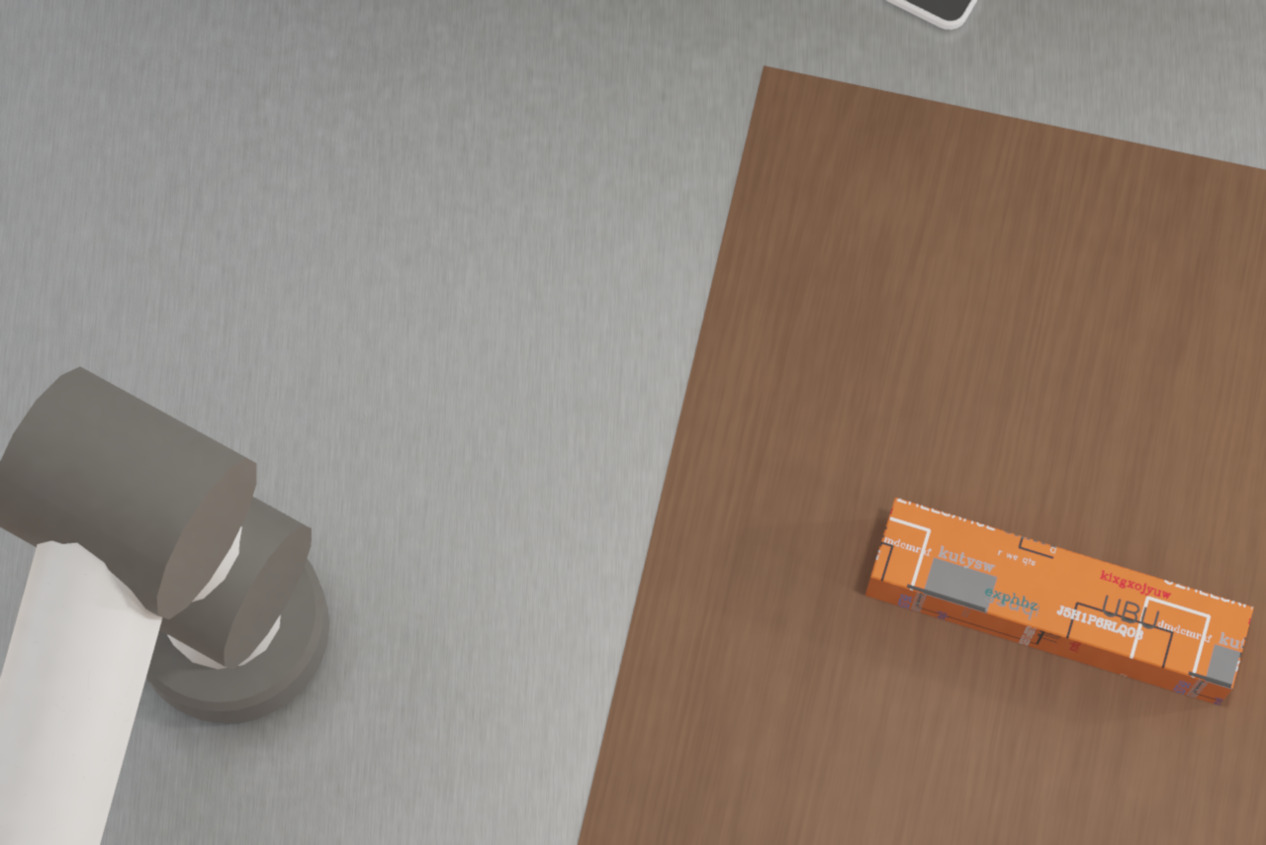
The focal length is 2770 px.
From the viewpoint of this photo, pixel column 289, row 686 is 1.5 meters away.
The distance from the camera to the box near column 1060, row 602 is 1.5 meters.
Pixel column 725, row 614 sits 1.5 meters from the camera.
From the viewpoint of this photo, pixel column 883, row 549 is 1.5 meters away.
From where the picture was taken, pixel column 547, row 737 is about 1.5 meters away.
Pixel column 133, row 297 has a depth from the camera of 1.6 meters.
